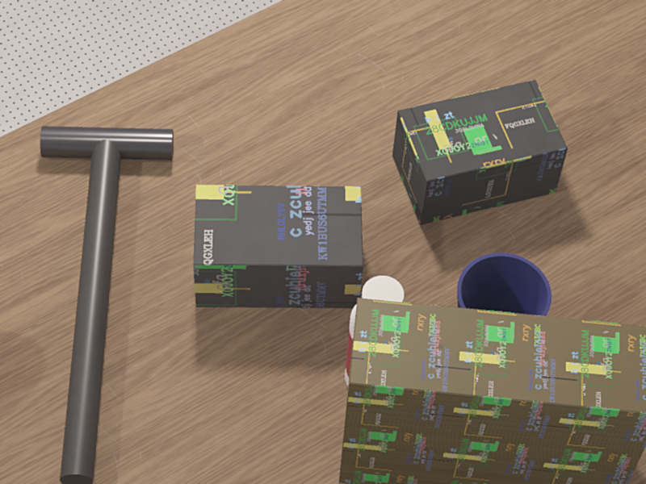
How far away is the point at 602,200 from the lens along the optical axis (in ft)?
4.497

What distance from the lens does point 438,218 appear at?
1349 millimetres

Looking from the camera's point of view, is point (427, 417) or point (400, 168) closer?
point (427, 417)

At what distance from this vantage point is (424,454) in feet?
3.830

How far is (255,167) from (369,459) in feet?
1.014

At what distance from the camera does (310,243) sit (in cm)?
125.9

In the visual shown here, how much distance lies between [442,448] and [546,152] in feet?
0.944

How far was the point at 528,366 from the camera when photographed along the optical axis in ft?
3.598

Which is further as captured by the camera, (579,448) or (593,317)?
(593,317)

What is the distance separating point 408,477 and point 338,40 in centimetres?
43.9

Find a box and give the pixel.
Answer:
(478, 152)

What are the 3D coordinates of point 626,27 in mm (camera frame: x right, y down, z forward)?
(276, -195, 1474)

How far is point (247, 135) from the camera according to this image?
1394 mm

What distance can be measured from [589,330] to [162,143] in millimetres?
425

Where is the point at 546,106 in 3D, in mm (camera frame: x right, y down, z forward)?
(185, -113, 1340)

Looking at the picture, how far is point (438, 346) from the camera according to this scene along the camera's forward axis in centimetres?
110.3

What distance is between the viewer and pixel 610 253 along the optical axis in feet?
4.404
